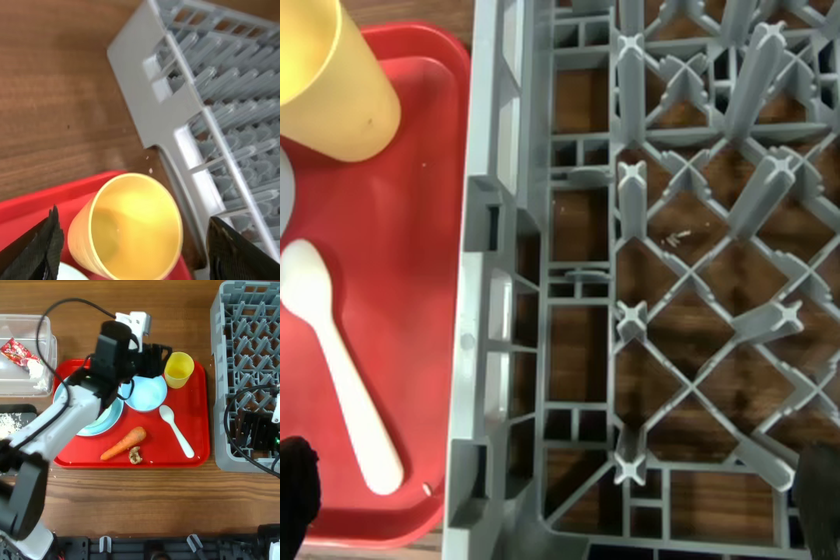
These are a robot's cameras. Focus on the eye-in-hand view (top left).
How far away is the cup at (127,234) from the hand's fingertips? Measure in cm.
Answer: 14.4
